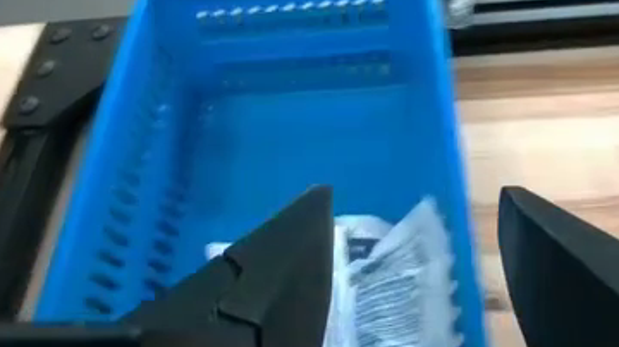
sideways offset of the blue bin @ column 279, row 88 from fingertips - 47 mm to the left
Camera frame vertical offset sign from the gripper axis for the white packet @ column 398, row 287 - down
the white packet @ column 398, row 287 along-axis distance ahead of gripper - 50 mm
remaining stroke from fingertips to the blue bin - 133 mm
